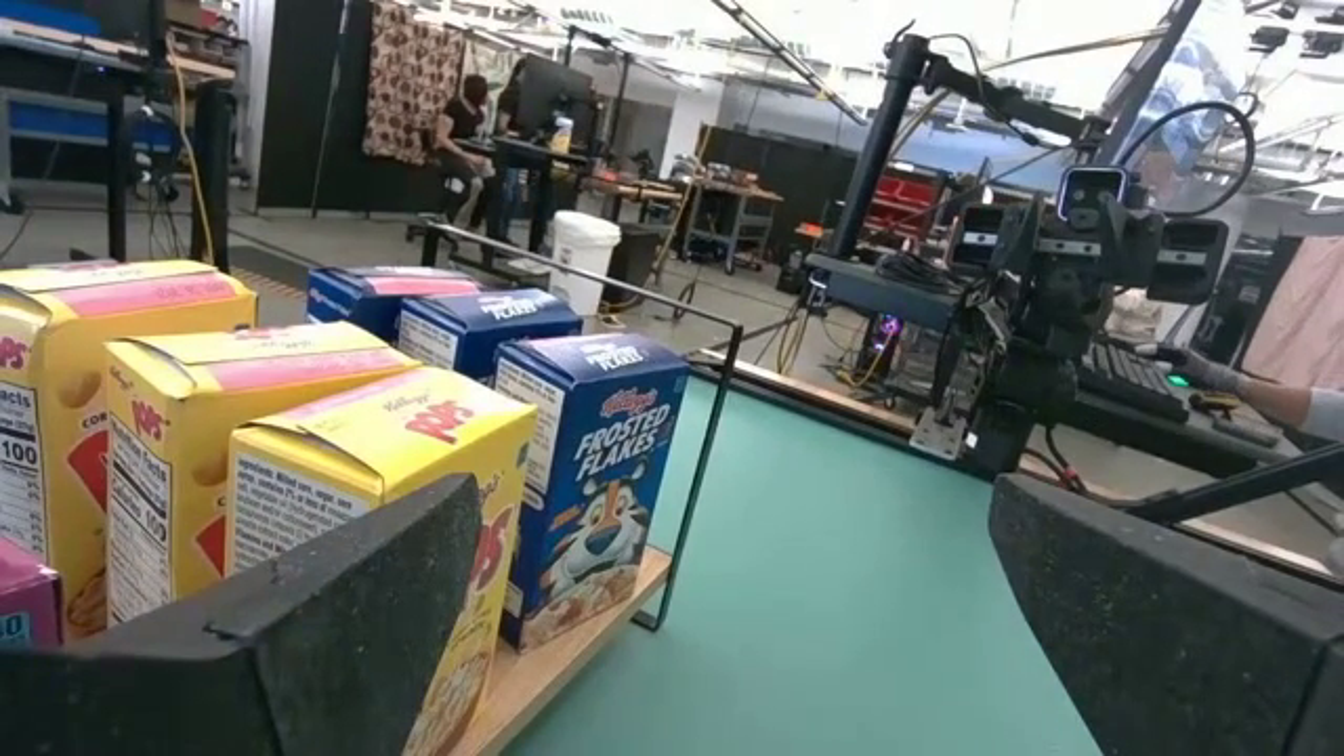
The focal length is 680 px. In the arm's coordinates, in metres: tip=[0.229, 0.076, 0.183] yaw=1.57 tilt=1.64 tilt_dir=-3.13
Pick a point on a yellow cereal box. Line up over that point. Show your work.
Yellow cereal box: at (72, 307)
Going straight down, the gripper lands: below the image
Gap right in the image ≈ -0.180 m
Gap up in the image ≈ 0.088 m
Image right, in the arm's axes = (cos(yaw), sin(yaw)) = (cos(1.57), sin(1.57)) = (0.001, 1.000)
Image up, in the arm's axes = (-sin(yaw), cos(yaw)) = (-1.000, 0.001)
Move = gap right × image right + gap up × image up = -0.180 × (0.001, 1.000) + 0.088 × (-1.000, 0.001) = (-0.088, -0.180) m
Target = tip + move = (0.229, 0.076) + (-0.088, -0.180) = (0.141, -0.104) m
Distance to move = √((-0.088)² + (-0.180)²) = 0.200 m
Lined up to begin with (within 0.02 m)? 0.200 ≥ 0.02, so no
